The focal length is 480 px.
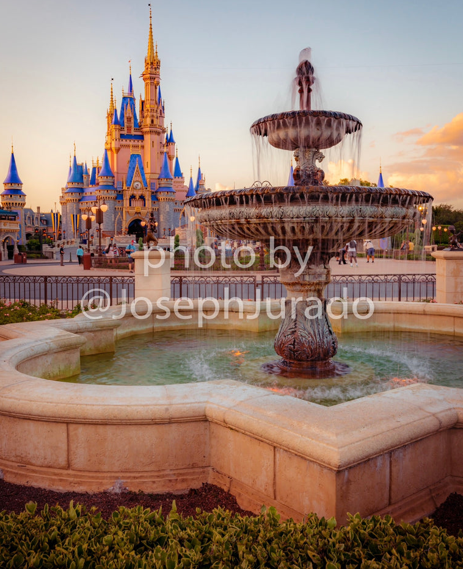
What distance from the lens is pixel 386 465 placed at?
3067 mm

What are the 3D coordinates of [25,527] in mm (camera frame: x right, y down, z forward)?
(-991, 1168, 2323)

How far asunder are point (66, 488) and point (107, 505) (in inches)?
17.2

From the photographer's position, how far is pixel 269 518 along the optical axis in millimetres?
2384

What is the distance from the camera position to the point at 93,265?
1385 inches

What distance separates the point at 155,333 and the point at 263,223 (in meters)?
4.11

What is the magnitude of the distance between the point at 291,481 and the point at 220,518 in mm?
729

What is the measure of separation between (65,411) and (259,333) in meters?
5.54

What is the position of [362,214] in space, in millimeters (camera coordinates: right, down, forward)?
(1362, -725, 5005)

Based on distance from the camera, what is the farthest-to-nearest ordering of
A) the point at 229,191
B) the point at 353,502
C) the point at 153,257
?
the point at 153,257 → the point at 229,191 → the point at 353,502

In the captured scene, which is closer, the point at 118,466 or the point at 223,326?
the point at 118,466

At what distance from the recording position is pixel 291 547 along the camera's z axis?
2154 mm

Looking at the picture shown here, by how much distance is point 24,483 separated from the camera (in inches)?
142

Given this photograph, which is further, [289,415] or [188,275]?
[188,275]

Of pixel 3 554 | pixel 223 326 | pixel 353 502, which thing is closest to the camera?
pixel 3 554

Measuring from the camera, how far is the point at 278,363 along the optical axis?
6520 mm

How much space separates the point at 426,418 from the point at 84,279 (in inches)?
880

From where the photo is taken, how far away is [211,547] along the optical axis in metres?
2.18

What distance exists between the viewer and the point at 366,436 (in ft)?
9.76

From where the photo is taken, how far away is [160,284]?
1145 centimetres

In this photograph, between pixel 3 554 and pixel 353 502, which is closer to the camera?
pixel 3 554

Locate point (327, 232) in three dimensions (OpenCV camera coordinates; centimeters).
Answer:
(106, -58, 529)

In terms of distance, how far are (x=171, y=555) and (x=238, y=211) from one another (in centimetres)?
364
